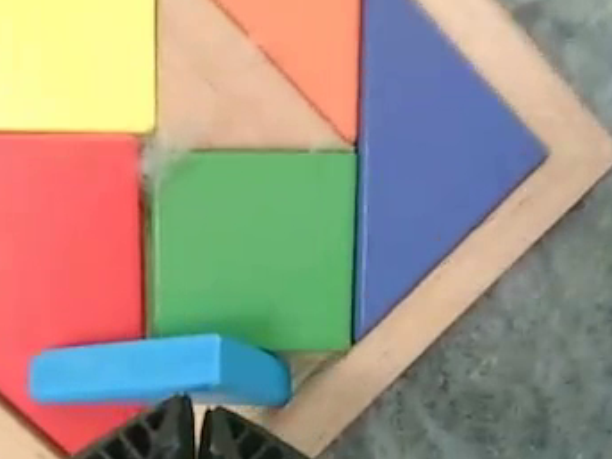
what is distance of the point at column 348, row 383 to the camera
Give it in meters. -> 0.156 meters.
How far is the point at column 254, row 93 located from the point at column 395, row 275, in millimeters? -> 43 millimeters.
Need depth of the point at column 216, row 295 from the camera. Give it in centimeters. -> 14.9 centimeters.
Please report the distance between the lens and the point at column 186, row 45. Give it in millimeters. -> 149 millimeters.
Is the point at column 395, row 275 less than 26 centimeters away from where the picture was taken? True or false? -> True.
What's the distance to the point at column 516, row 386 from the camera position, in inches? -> 6.6 inches.
